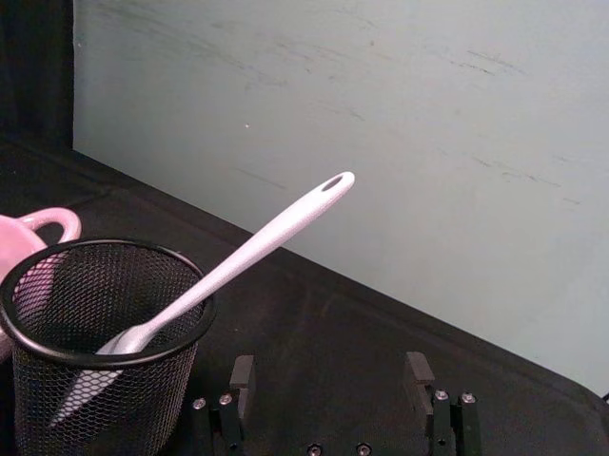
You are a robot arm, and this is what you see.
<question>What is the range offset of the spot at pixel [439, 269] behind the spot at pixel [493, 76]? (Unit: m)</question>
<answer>Depth difference is 0.149 m.</answer>
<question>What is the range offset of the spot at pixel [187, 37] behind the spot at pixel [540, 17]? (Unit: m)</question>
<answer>Depth difference is 0.164 m.</answer>
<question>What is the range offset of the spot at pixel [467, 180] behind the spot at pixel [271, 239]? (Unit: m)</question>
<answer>Depth difference is 0.485 m.</answer>
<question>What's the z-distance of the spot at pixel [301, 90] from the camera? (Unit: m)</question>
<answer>Somewhere near 0.689 m.</answer>
